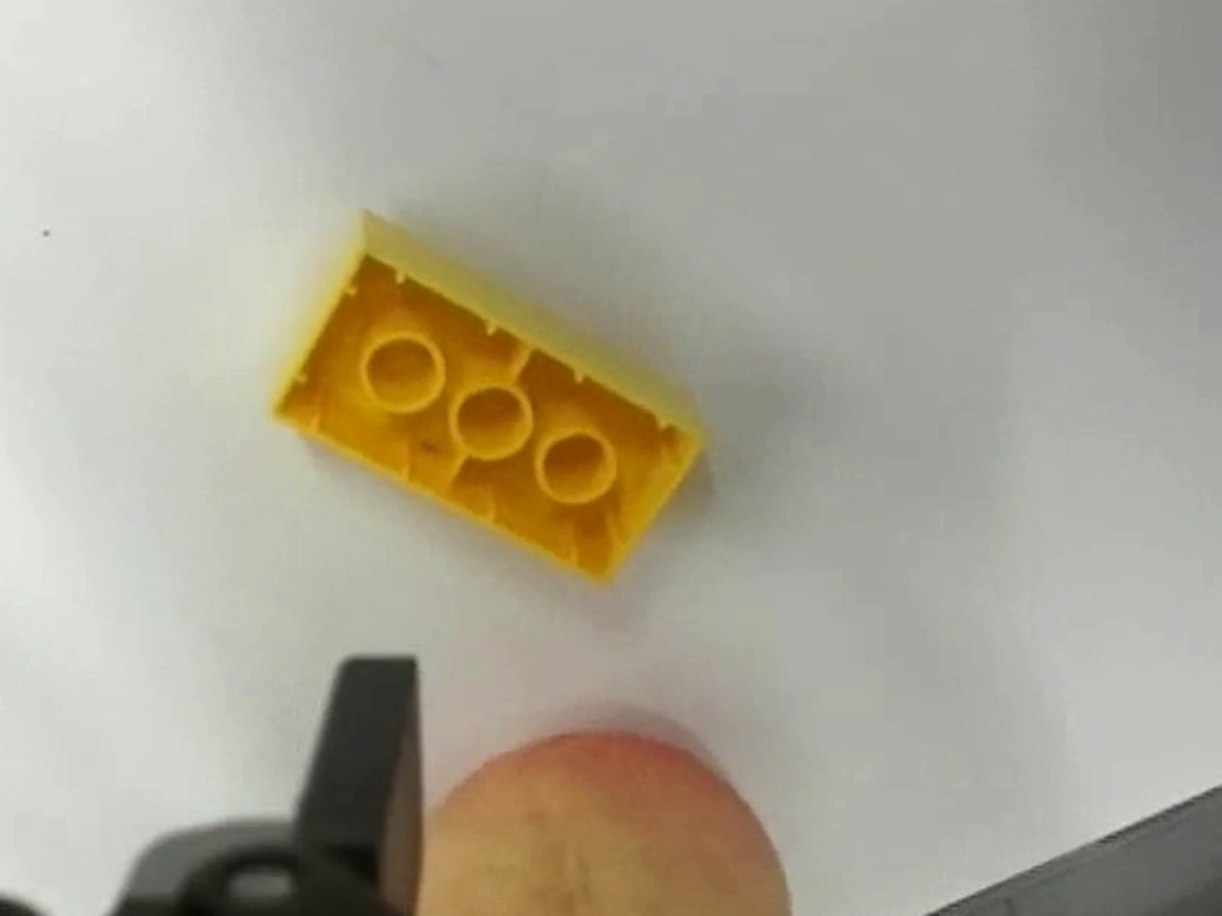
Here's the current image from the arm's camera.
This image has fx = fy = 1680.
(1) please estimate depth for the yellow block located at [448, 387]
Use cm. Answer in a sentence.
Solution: The camera is separated from the yellow block located at [448, 387] by 28.0 cm.
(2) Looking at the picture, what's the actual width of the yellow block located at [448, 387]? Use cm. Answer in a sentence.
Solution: A gripper closing on the yellow block located at [448, 387] needs an opening of about 3.6 cm.
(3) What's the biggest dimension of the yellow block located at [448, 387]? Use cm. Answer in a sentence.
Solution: The estimated length of the yellow block located at [448, 387] is 6.6 cm.
